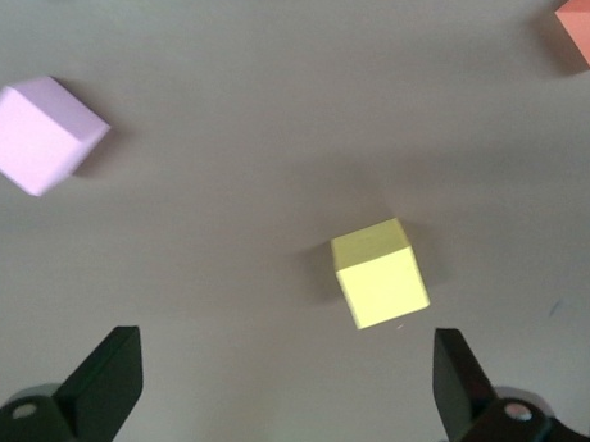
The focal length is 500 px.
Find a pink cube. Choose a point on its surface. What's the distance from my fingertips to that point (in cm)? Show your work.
Where the fingertips would meet: pixel (287, 356), depth ≈ 16.4 cm
Pink cube: pixel (36, 131), depth ≈ 36.3 cm
Forward = object depth − fingertip depth = 36.3 − 16.4 = 19.9 cm
Right of the fingertips ≈ -19.7 cm
Down from the fingertips ≈ -9.0 cm
Distance = √(forward² + right² + down²) = √(19.9² + (-19.7)² + (-9.0)²) = 29.4 cm
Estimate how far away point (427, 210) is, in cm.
45.8
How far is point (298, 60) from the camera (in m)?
0.412
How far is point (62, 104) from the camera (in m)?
0.390
